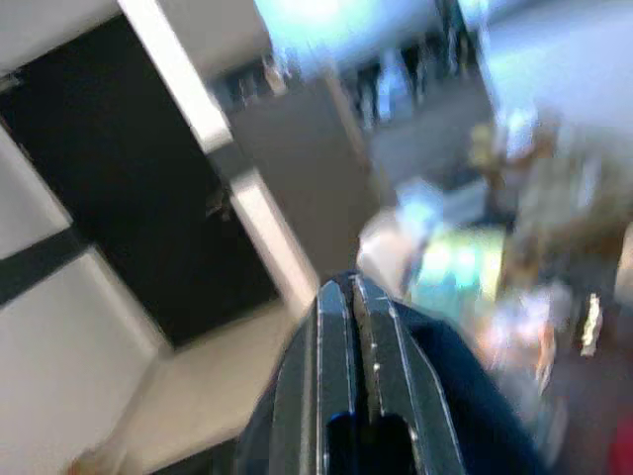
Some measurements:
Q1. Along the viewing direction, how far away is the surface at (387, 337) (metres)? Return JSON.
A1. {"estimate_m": 0.076}

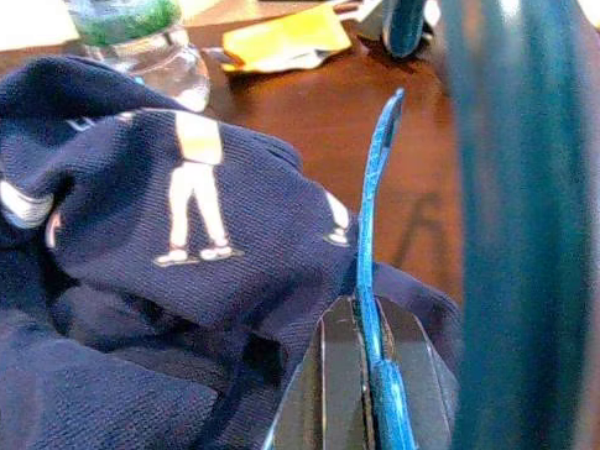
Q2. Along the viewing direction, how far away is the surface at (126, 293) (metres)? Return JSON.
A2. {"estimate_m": 0.158}

